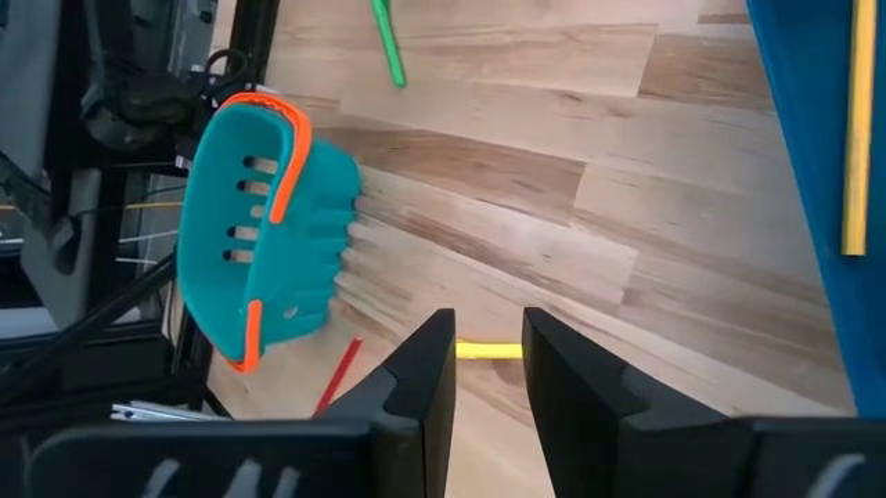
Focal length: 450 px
fingertip aim correction toward the yellow pencil at (853, 184) = 17 cm right, then 1 cm up
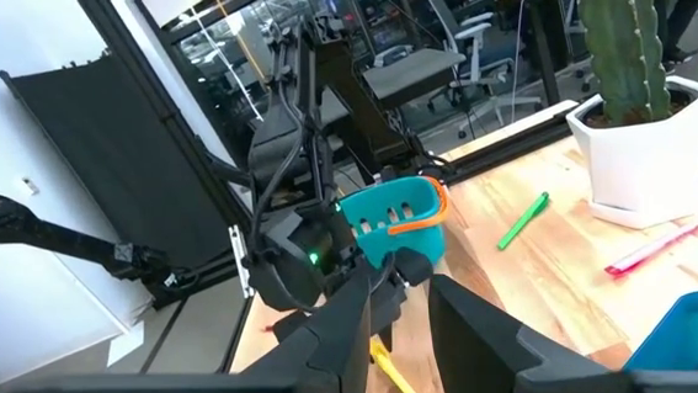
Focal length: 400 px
fingertip aim correction toward the cactus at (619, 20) = 25 cm right, then 11 cm up
